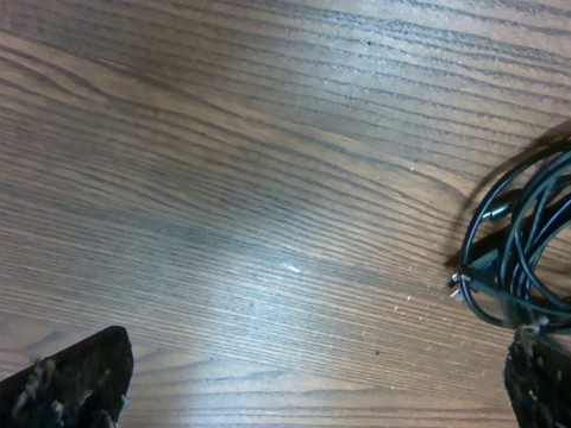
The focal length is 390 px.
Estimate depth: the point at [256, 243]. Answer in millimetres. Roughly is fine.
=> 226 millimeters.
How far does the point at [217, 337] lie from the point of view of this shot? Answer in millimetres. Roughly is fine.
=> 254 millimeters.
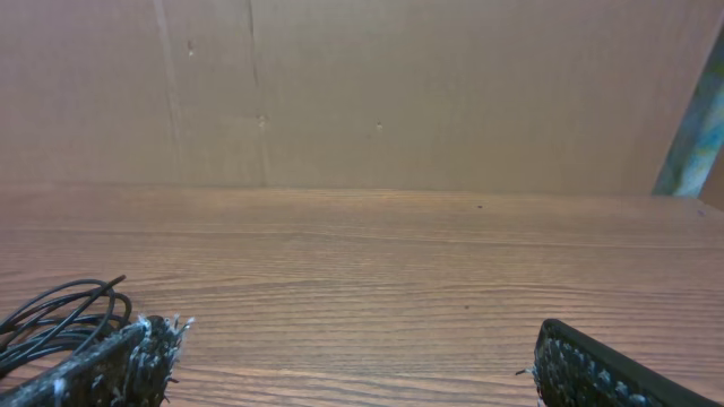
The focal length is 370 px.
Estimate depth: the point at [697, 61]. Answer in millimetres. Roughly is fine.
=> 539 millimeters.
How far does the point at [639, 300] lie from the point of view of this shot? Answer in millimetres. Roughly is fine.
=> 386 millimeters.
